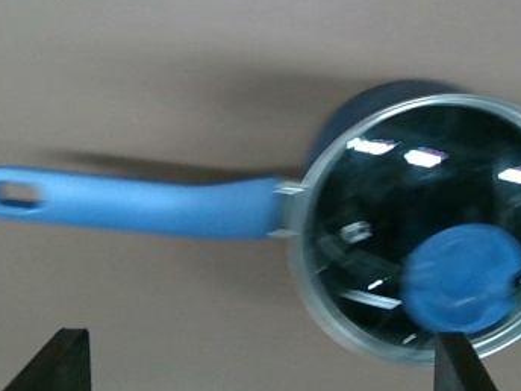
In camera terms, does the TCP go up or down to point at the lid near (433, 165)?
Up in the wrist-cam view.
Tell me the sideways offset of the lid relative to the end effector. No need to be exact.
8 cm to the right, approximately.
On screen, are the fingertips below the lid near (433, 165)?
Yes.
